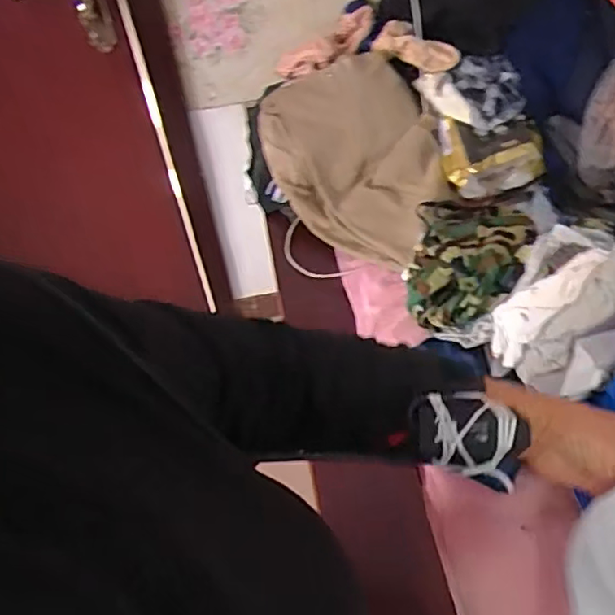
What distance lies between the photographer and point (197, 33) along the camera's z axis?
118.7cm

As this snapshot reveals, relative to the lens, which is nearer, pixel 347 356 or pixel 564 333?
pixel 347 356

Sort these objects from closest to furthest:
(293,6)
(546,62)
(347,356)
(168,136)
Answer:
(347,356) < (546,62) < (293,6) < (168,136)

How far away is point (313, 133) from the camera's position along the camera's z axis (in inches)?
40.62

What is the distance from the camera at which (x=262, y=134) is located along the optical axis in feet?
3.43

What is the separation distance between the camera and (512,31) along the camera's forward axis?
1036 mm

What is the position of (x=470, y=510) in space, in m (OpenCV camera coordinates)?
(0.185, 0.230, 0.688)

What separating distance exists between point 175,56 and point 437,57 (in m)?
0.53

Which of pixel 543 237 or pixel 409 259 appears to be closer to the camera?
pixel 543 237

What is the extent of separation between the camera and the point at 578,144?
94.1 cm

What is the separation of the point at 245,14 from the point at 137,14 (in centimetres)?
22.6

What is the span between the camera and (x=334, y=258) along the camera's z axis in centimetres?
95.1

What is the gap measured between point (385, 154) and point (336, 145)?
8.4cm

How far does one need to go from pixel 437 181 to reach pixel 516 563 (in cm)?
56.8

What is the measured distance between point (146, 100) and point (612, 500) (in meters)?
1.18

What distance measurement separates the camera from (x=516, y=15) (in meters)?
1.03

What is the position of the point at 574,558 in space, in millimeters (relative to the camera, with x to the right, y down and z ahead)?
(165, 155, 375)

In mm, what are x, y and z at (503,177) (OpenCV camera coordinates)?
(299, -197, 923)

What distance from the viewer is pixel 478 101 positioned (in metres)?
0.95

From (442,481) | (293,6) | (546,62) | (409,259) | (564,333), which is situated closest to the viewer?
(564,333)

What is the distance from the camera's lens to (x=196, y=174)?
148.8 centimetres

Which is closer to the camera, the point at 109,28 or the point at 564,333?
the point at 564,333

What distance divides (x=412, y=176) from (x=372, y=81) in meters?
0.20
